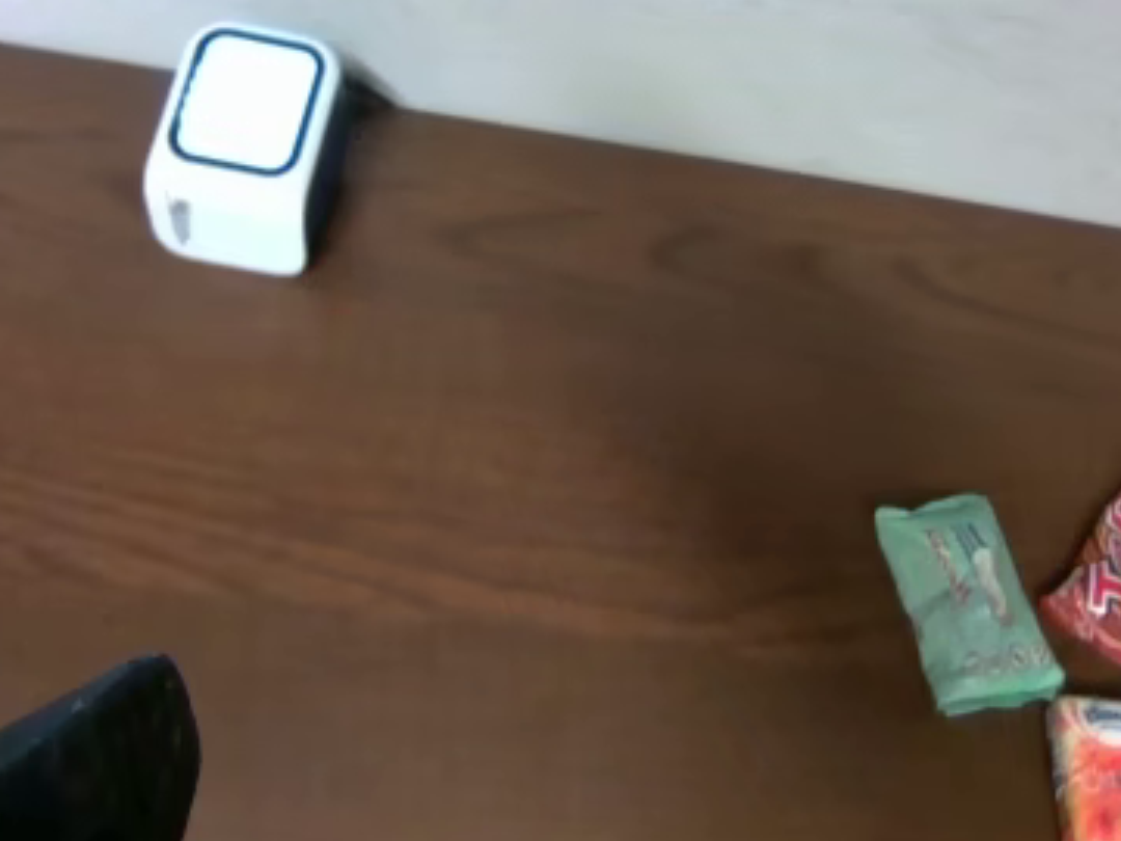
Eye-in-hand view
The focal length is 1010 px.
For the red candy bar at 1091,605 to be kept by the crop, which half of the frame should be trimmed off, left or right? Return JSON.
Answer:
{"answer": "left"}
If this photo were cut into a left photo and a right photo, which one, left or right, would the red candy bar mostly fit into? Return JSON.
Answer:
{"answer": "right"}
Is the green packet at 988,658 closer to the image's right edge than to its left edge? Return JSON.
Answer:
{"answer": "yes"}
